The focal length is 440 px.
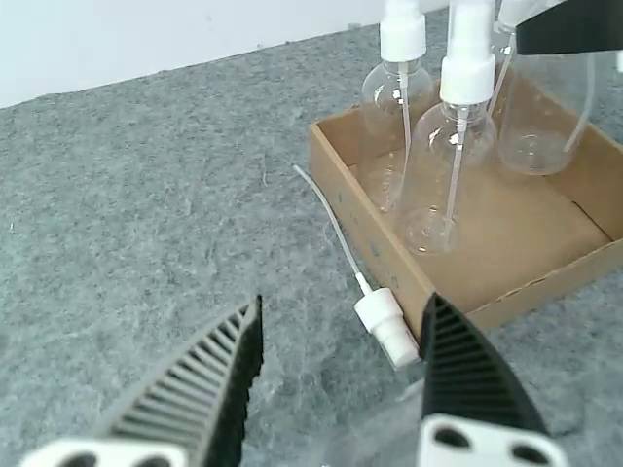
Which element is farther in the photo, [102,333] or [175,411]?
[102,333]

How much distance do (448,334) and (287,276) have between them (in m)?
0.172

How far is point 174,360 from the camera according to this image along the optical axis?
9.5 cm

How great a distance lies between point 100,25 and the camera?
0.370m

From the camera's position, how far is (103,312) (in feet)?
0.869

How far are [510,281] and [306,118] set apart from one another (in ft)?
0.619

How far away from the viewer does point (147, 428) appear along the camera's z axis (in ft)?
0.261

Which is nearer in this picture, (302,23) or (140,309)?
(140,309)

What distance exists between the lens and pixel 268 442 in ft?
0.741

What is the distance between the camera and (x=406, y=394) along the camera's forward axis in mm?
237

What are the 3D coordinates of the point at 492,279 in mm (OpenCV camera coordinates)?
(116, 30, 272)

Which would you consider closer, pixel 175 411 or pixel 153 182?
pixel 175 411

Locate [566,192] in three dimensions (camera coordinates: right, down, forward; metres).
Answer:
(0.177, -0.026, 0.299)

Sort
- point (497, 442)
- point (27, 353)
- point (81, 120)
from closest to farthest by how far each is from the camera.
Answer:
point (497, 442) < point (27, 353) < point (81, 120)

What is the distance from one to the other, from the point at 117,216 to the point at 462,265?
23.0cm

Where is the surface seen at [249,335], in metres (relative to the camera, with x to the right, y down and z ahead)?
(-0.013, 0.026, 0.108)

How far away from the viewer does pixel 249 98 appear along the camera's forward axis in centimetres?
35.9

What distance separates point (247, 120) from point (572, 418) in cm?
28.4

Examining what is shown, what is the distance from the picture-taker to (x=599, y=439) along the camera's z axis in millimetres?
217

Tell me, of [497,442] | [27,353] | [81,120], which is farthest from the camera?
[81,120]

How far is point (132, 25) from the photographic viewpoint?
377 millimetres

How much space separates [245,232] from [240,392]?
7.79 inches

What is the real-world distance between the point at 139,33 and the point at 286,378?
317 mm
